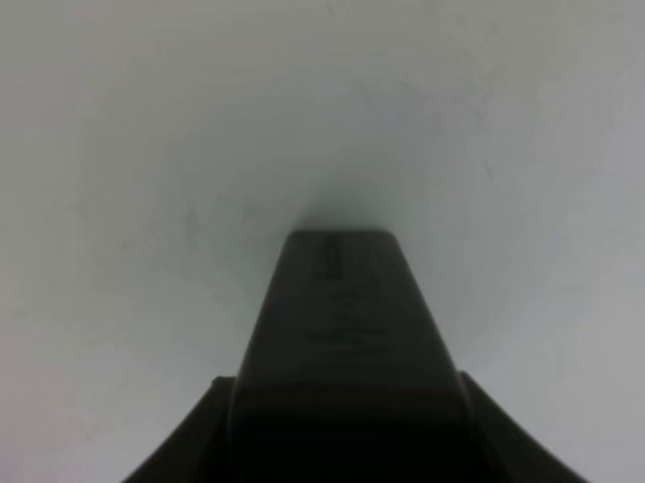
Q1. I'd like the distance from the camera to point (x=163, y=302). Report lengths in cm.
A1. 17.0 cm

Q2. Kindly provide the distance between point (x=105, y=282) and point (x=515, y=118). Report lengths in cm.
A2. 11.8 cm

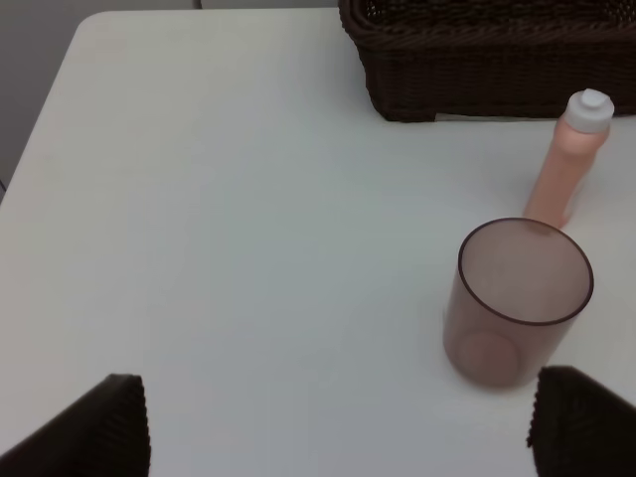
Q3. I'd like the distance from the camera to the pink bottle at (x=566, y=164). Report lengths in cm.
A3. 40.9 cm

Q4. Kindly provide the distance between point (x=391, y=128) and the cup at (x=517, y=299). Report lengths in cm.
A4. 21.8 cm

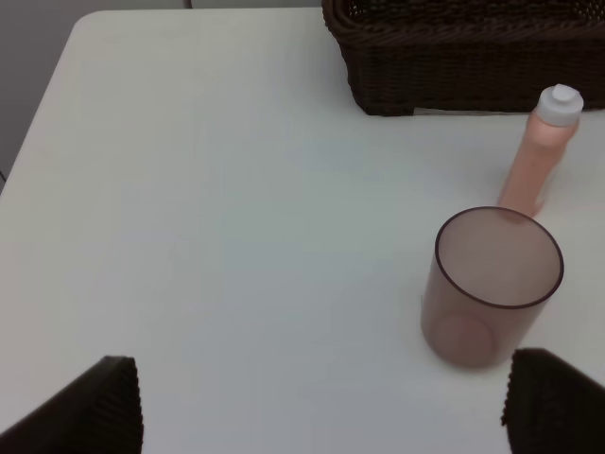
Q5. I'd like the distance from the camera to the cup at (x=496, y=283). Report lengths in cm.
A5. 38.5 cm

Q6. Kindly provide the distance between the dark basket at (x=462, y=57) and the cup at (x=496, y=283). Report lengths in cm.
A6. 20.2 cm

